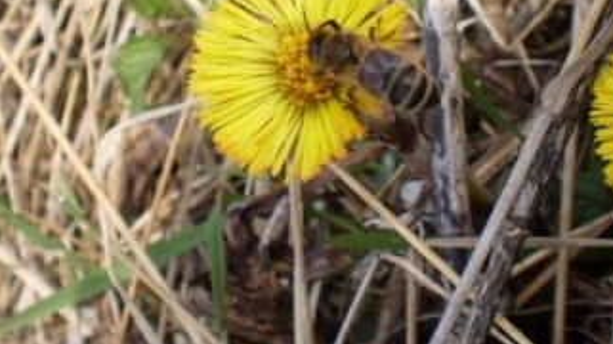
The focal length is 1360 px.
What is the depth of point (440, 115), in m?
0.147
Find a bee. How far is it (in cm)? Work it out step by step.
Pixel: (377, 86)
Edge pixels: (319, 25), (428, 159)
Size in the image = sqrt((428 - 319)**2 + (159 - 25)**2) = 173 px
Real size ~ 1.8 cm
Depth = focal length * real size / size in the image = 1360 * 1.8 / 173 = 14.2 cm
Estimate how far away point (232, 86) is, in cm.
14.3
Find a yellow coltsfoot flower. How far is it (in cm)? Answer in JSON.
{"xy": [279, 65], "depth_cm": 14.4}
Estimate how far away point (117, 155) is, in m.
0.195
